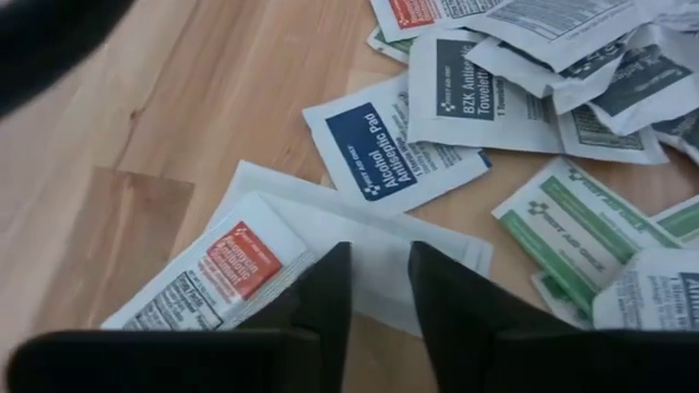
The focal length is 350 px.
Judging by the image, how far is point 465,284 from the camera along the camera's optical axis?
77 millimetres

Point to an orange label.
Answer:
[234,268]

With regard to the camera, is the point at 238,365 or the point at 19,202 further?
the point at 19,202

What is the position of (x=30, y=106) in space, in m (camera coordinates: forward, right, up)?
(0.122, -0.112, 0.033)

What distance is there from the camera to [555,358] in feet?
0.145

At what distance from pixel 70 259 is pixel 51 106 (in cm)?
5.7

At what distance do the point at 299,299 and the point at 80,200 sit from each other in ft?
0.285

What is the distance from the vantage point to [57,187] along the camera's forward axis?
0.110 m

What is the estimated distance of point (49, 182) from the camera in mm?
111

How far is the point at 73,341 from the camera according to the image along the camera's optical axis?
0.035 meters

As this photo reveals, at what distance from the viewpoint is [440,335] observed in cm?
8.3

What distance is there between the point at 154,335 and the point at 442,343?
0.065 meters

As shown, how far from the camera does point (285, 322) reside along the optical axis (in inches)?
2.37

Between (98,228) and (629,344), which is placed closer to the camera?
(629,344)

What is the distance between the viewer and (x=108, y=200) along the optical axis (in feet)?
0.360

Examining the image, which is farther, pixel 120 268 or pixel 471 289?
pixel 120 268

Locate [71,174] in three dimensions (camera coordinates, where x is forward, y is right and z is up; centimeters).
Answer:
(11.2, -9.0, 0.8)

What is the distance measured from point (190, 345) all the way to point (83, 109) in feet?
0.409
